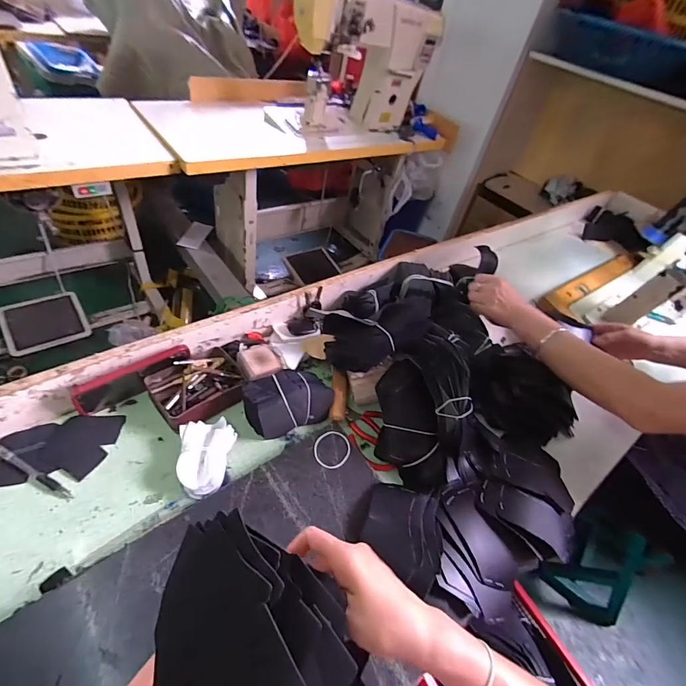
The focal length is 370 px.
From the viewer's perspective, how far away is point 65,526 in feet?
1.491

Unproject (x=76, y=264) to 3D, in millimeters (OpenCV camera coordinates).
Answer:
(-1180, -349, 1653)

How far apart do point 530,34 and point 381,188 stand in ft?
3.040

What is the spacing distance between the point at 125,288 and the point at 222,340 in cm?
142.2

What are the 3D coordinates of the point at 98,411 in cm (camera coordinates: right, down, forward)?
(-36.6, 10.3, 55.9)

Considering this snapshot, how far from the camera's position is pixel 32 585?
41.2 cm

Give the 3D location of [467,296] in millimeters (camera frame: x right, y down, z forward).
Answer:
(253, -94, 756)

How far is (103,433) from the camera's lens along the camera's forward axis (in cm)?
53.7

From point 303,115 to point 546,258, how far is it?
3.728 ft

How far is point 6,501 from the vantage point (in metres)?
0.460

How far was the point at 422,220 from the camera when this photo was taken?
2.431 m

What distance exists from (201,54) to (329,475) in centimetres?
214.4

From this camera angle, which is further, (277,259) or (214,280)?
(277,259)

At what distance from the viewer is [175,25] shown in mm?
1728

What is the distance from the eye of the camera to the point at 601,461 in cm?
71.0

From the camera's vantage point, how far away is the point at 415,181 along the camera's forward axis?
2.013 meters

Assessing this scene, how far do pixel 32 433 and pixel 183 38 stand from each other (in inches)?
79.06

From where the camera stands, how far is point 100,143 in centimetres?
118.9

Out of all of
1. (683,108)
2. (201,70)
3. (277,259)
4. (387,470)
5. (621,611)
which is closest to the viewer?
(387,470)

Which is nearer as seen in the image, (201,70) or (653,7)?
(653,7)

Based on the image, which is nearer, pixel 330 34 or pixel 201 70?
pixel 330 34

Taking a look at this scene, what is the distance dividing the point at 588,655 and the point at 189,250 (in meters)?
2.070

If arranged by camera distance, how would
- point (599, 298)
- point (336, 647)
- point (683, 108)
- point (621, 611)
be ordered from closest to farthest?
point (336, 647), point (599, 298), point (621, 611), point (683, 108)
